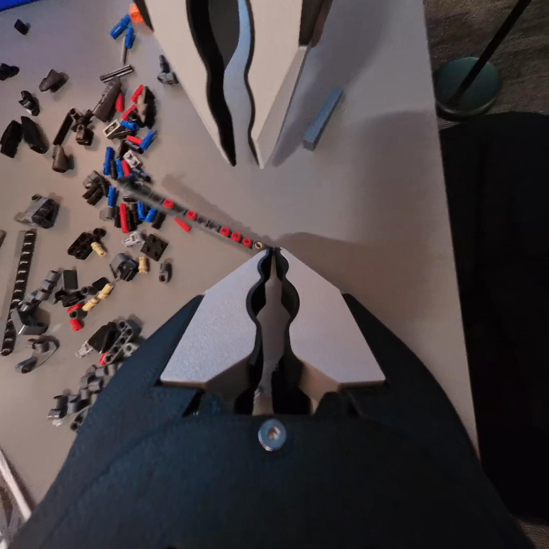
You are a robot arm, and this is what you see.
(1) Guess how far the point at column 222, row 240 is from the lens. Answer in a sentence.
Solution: Seen from the camera, the point at column 222, row 240 lies at a depth of 0.169 metres.
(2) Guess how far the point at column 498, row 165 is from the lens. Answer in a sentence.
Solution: Seen from the camera, the point at column 498, row 165 lies at a depth of 0.234 metres.
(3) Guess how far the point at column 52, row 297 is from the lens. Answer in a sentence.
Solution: Seen from the camera, the point at column 52, row 297 lies at a depth of 0.187 metres.
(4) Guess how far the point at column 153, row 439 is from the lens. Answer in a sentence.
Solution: Seen from the camera, the point at column 153, row 439 lies at a depth of 0.048 metres.
